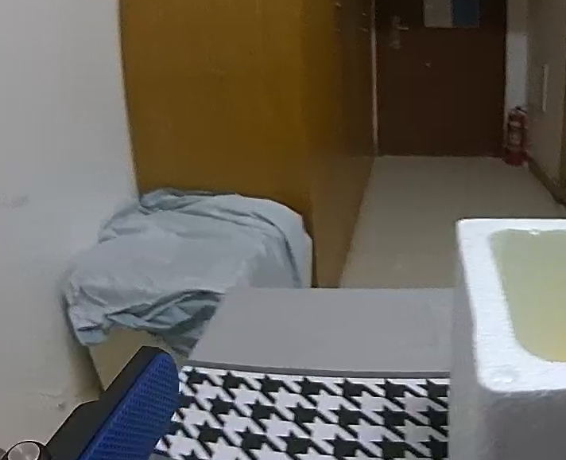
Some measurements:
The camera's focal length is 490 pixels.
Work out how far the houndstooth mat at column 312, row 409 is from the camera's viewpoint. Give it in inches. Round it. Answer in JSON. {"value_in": 15}
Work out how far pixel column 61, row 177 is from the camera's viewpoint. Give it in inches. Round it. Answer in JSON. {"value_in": 48}
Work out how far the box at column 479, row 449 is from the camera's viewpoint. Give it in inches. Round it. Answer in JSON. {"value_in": 7}
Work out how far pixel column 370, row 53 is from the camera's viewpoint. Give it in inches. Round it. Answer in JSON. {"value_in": 132}
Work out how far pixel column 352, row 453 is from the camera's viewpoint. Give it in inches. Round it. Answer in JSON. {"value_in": 13}
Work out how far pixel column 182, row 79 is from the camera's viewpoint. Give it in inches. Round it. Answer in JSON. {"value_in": 56}
